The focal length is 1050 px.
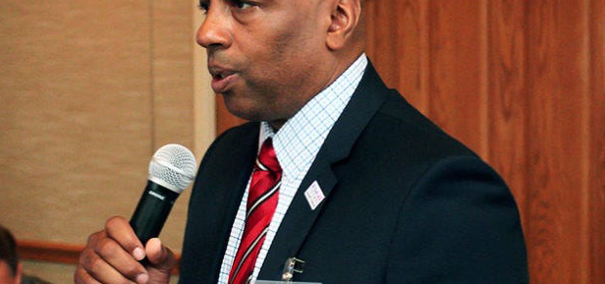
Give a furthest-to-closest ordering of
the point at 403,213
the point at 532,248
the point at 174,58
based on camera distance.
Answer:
the point at 174,58
the point at 532,248
the point at 403,213

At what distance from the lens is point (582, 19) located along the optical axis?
3632 mm

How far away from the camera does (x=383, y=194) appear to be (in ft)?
4.47

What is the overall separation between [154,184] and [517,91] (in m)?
2.52

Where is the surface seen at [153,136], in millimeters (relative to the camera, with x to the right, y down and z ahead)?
(-689, -27, 4819)

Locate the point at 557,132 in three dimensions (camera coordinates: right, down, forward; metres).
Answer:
(0.88, -0.04, 3.71)

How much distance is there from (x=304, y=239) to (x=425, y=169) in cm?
19

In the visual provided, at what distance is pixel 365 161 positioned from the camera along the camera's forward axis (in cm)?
142

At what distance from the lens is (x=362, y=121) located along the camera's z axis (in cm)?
146

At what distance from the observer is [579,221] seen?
367cm

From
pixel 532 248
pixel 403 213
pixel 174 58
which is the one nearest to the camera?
pixel 403 213

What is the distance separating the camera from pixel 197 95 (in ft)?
15.2

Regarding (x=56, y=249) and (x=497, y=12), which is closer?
(x=497, y=12)

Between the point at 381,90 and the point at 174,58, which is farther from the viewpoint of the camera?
the point at 174,58

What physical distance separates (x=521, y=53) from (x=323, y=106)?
2439 mm

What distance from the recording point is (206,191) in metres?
1.68

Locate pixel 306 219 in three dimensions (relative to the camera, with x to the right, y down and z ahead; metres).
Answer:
(0.01, 0.10, 1.41)

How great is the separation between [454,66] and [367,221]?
2.65 meters

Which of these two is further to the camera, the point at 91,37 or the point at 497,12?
the point at 91,37

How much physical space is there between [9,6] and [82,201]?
3.65 ft

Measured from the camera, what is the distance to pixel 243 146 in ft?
5.53

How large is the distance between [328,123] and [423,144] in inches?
6.0

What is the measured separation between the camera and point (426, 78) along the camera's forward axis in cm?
400
